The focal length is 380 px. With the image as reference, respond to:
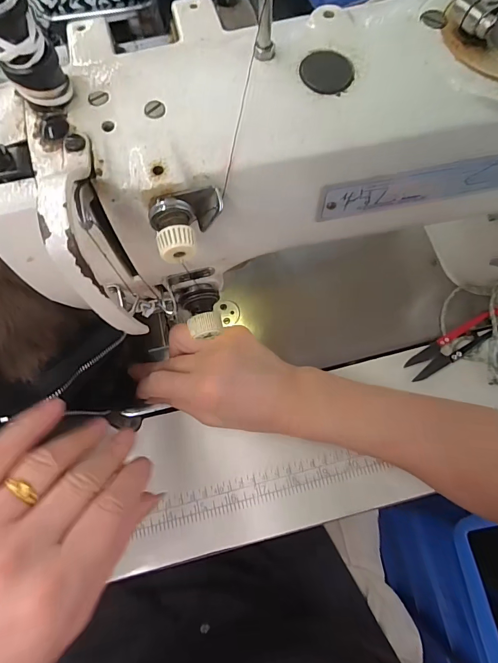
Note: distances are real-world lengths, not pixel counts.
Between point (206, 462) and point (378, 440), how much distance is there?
14.0 centimetres

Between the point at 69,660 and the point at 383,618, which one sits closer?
the point at 69,660

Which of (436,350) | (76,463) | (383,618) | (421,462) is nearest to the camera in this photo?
(76,463)

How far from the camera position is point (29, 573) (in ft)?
0.481

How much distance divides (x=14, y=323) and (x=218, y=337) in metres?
0.138

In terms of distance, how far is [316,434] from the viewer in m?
0.284

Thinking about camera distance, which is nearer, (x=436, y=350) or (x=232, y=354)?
(x=232, y=354)

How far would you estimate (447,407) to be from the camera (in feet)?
0.914

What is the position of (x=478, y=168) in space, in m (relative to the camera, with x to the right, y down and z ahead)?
(0.103, -0.073, 0.171)

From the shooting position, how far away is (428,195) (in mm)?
179

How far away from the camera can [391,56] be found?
15.2 cm

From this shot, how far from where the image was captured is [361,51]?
0.501 feet

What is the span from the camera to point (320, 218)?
178 mm

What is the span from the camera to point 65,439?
0.676ft

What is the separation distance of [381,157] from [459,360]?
0.800 ft

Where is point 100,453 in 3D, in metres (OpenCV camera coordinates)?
(-0.083, 0.068, 0.213)

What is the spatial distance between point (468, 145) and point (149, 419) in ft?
0.953

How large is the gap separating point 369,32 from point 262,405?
22.5cm

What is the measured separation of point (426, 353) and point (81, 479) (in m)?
0.288

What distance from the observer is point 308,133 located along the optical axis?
147 mm

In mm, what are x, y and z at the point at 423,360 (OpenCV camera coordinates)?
(152, 25, 340)

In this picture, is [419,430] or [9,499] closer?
[9,499]

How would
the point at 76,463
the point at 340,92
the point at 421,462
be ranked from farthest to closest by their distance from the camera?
the point at 421,462 → the point at 76,463 → the point at 340,92
